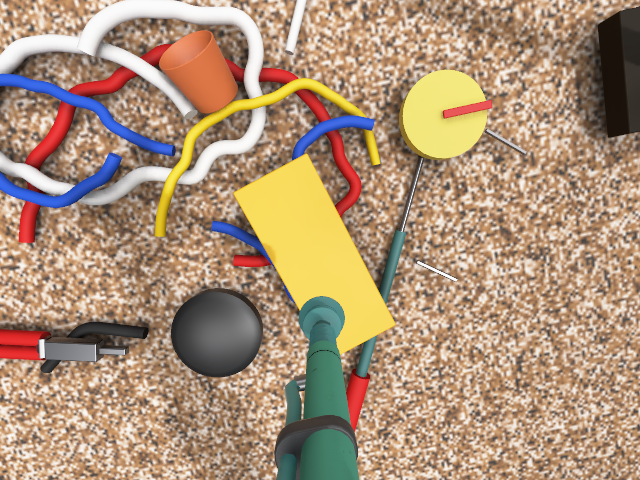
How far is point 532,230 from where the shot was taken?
440 millimetres

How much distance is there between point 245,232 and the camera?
16.10 inches

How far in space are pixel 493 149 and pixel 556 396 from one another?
0.380 metres

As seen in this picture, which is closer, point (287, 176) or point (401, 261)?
point (287, 176)

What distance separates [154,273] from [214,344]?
0.426 feet

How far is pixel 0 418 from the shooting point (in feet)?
1.529

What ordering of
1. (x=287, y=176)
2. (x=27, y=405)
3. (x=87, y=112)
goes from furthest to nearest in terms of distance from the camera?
1. (x=27, y=405)
2. (x=87, y=112)
3. (x=287, y=176)

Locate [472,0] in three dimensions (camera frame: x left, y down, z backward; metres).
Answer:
(-0.193, -0.304, -0.401)

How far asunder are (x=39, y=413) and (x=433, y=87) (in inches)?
27.96

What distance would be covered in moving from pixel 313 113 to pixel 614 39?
1.206 ft

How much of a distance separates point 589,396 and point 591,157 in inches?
13.85

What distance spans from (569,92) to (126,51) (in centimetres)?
56.2

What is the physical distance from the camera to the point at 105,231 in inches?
17.03

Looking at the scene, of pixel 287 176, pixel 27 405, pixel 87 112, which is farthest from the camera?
pixel 27 405

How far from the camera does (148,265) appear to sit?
1.442 feet

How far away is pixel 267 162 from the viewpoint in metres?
0.423

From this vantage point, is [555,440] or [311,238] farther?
[555,440]

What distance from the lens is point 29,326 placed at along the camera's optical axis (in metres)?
0.448

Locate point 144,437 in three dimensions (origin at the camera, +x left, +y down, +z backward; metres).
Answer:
(0.263, 0.296, -0.473)

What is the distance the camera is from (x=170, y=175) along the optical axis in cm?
38.2

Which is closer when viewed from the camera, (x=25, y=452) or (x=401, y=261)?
(x=401, y=261)

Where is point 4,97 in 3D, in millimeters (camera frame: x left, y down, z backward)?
(408, -184, -408)

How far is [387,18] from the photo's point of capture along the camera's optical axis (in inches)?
15.84
